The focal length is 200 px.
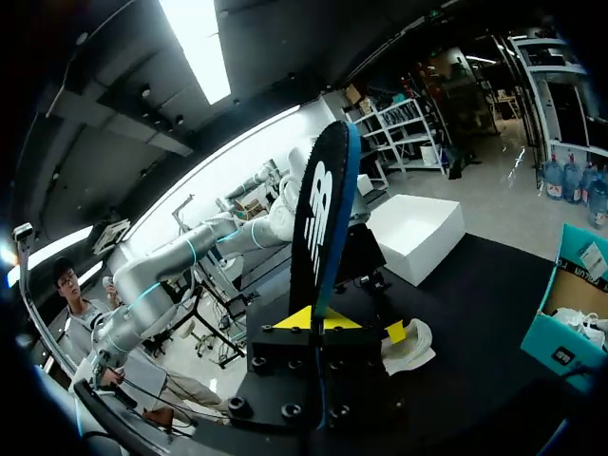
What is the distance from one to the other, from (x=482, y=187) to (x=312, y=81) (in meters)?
4.529

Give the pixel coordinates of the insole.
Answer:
(318,228)

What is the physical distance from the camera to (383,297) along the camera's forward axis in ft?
2.037

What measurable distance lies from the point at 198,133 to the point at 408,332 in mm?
5212

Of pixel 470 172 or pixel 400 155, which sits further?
pixel 400 155

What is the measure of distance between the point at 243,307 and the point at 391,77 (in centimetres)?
394.9

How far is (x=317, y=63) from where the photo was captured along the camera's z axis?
11.330 ft

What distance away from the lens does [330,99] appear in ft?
14.112

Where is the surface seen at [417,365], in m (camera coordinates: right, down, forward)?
(0.234, 0.311, 0.354)

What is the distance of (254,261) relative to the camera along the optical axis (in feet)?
5.327

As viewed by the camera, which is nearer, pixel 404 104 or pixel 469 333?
pixel 469 333

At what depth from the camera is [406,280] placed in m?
0.627

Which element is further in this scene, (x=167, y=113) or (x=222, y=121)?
(x=222, y=121)

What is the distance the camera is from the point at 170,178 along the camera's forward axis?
3730mm

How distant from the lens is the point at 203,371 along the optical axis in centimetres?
174.3

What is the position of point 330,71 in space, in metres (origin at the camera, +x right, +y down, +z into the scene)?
(0.274, -3.795, 3.532)

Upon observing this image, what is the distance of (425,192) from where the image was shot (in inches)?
108.42

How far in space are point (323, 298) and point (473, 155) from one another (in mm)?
4148
